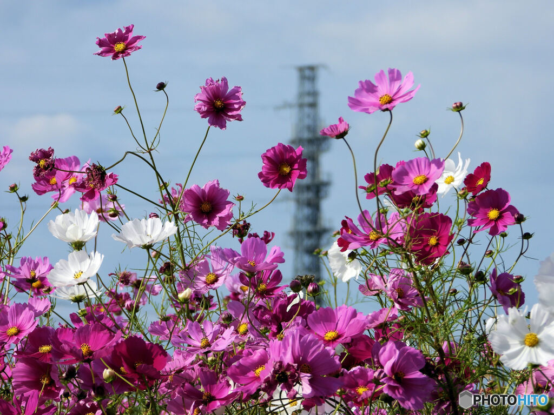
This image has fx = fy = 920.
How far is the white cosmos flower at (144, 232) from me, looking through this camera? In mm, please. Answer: About 1058 mm.
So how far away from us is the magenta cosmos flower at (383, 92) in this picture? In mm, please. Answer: 1008 mm or so.
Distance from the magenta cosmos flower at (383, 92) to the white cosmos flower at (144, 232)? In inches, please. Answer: About 12.3 in, straight-line.
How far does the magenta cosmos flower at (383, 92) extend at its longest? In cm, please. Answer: 7.6 cm.
